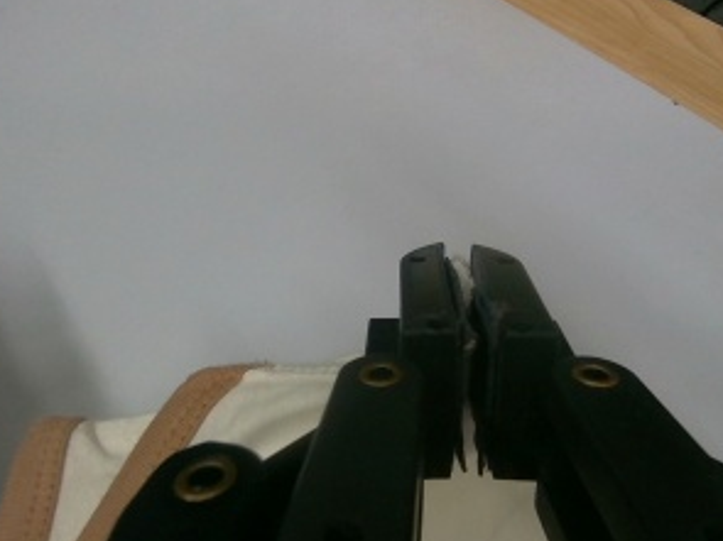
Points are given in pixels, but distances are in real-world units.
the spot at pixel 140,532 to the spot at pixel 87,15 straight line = 383 millimetres
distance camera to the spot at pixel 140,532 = 53 millimetres
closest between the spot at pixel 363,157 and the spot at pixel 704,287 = the spot at pixel 704,287
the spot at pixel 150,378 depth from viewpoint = 218 millimetres
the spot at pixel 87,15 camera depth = 350 millimetres
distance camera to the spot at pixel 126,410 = 213 millimetres
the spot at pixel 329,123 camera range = 277 millimetres
